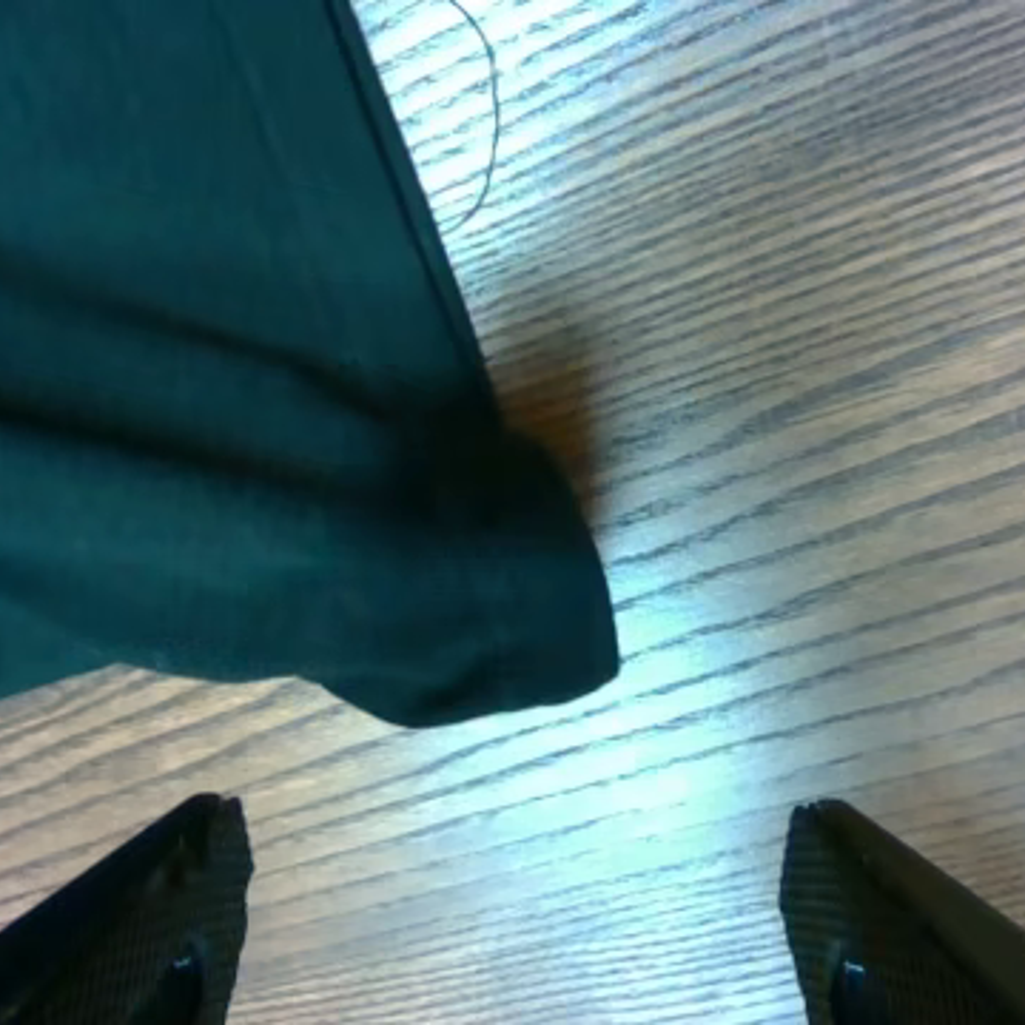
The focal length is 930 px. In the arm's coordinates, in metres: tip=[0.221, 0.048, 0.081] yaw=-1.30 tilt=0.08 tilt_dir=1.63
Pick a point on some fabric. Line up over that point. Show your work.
Fabric: at (55, 422)
Going straight down, the gripper lands at: (550, 506)
Offset right in the picture ≈ -0.094 m
Offset up in the picture ≈ 0.015 m
Picture right, in the arm's axes = (cos(yaw), sin(yaw)) = (cos(-1.30), sin(-1.30)) = (0.267, -0.964)
Picture up, in the arm's axes = (-sin(yaw), cos(yaw)) = (0.964, 0.267)
Move = offset right × picture right + offset up × picture up = -0.094 × (0.267, -0.964) + 0.015 × (0.964, 0.267) = (-0.011, 0.095) m
Goal = tip + move = (0.221, 0.048) + (-0.011, 0.095) = (0.210, 0.143) m
Length of the move = √((-0.011)² + 0.095²) = 0.096 m
Lined up before moving (within 0.02 m)? 0.096 ≥ 0.02, so no
